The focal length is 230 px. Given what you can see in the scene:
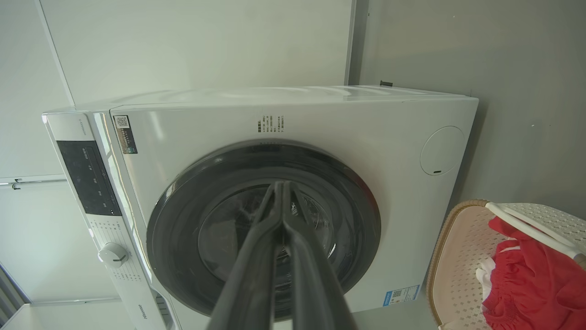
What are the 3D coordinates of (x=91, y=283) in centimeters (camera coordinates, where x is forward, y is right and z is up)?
(169.2, -159.1, -79.3)

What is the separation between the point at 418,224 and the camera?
0.542m

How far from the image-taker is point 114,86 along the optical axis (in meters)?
0.900

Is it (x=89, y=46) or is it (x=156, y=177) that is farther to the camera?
(x=89, y=46)

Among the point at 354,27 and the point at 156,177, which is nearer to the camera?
the point at 156,177

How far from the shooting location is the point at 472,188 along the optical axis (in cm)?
51.0

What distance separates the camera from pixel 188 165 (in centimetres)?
41.9

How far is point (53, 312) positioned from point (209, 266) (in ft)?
6.907

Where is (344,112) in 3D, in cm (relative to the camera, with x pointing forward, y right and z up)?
(40.9, 9.3, 12.9)

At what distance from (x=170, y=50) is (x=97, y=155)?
25.32 inches

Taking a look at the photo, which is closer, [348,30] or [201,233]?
[201,233]

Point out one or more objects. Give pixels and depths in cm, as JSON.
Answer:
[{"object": "laundry basket", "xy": [462, 256], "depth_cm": 43.4}]

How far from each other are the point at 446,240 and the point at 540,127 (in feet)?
0.833

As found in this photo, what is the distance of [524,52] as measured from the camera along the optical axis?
382 millimetres

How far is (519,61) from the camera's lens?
39.3cm

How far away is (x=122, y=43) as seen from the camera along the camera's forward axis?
0.834 m

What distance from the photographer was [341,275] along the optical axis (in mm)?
547

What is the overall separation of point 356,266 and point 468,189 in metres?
0.320
